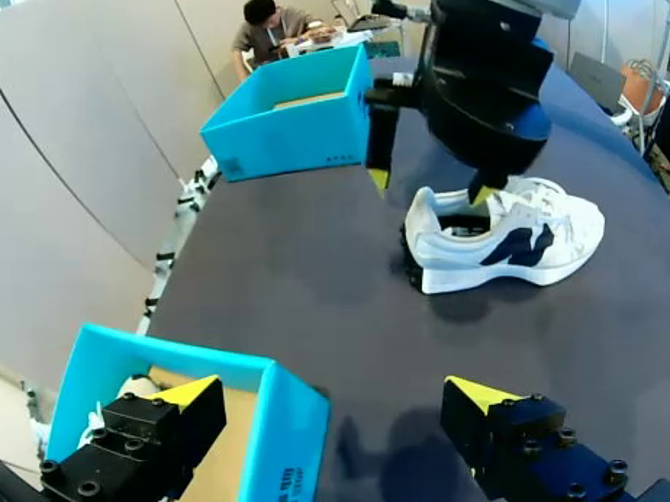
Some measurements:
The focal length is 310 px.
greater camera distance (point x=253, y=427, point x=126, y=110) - Point x=126, y=110.
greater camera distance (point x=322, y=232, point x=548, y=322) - Point x=322, y=232.
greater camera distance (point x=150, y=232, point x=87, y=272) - Point x=150, y=232.
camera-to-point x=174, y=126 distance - 185.4 cm.
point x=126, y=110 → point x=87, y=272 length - 101.2 cm.
